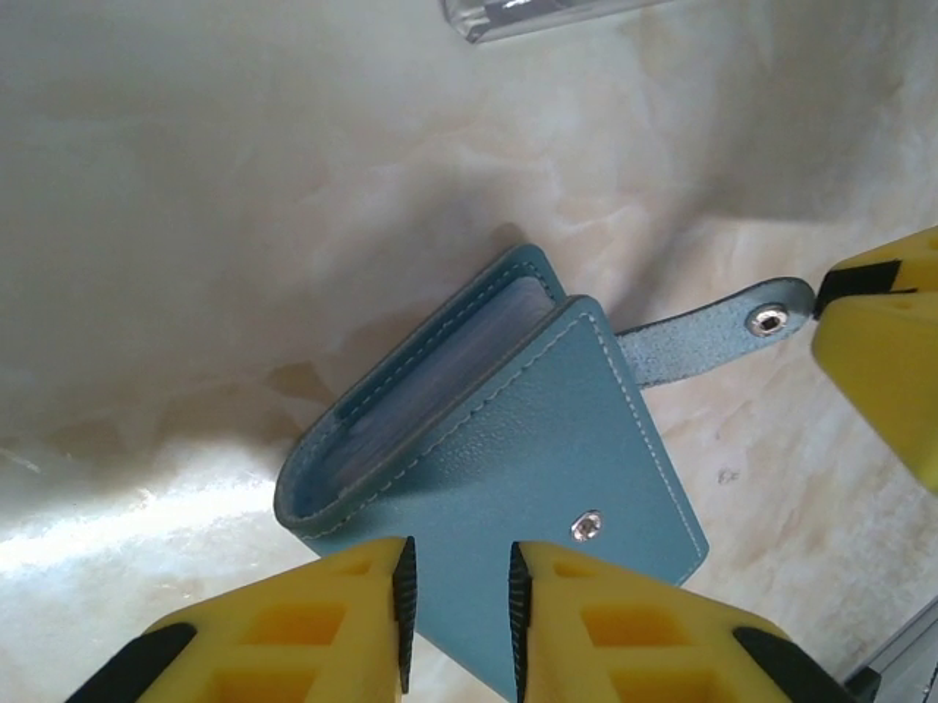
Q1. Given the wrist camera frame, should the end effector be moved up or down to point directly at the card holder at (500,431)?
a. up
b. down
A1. a

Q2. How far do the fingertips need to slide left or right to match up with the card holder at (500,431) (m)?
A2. right by 0.007 m

